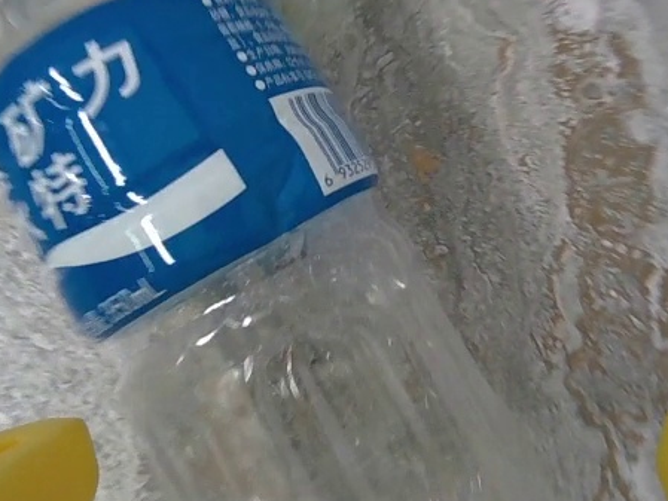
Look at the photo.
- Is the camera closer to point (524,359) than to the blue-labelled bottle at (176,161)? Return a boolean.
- False
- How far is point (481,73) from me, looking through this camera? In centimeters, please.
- 15.5 cm
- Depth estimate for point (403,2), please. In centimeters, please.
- 15.5 cm
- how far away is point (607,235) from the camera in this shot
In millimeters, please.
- 156 mm
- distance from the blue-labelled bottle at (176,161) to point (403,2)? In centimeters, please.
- 9.6 cm
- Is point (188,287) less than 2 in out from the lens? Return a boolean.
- False
